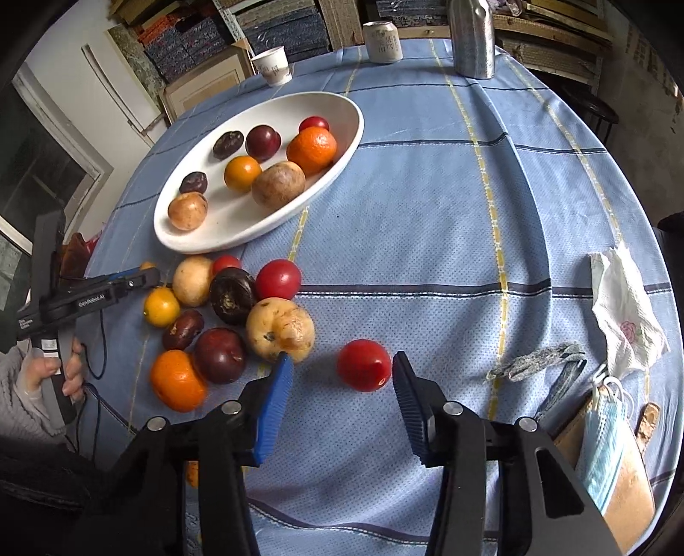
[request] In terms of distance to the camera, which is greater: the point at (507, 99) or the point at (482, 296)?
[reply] the point at (507, 99)
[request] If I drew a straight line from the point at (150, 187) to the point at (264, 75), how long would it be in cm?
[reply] roughly 32.2 centimeters
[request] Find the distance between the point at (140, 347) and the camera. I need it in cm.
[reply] roughly 21.6 centimeters
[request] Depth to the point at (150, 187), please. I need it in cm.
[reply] roughly 36.6 centimeters
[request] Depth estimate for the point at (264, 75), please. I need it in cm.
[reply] roughly 39.0 centimeters
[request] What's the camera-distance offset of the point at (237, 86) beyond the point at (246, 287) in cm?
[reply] roughly 31.4 centimeters
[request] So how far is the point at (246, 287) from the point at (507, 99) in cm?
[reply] roughly 39.1 centimeters
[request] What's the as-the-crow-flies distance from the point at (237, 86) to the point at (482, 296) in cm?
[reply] roughly 73.1 centimeters
